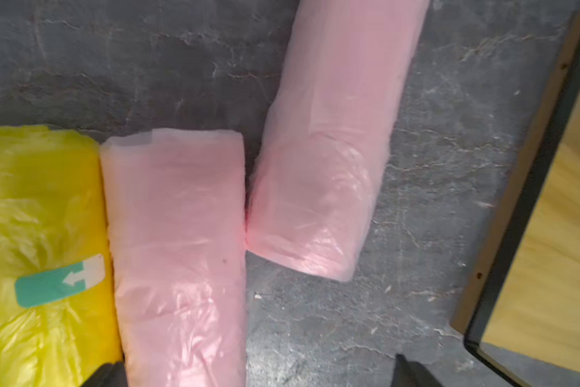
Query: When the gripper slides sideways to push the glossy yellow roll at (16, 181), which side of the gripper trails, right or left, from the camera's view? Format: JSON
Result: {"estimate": "right"}
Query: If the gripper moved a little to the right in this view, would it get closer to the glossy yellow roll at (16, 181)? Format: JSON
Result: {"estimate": "no"}
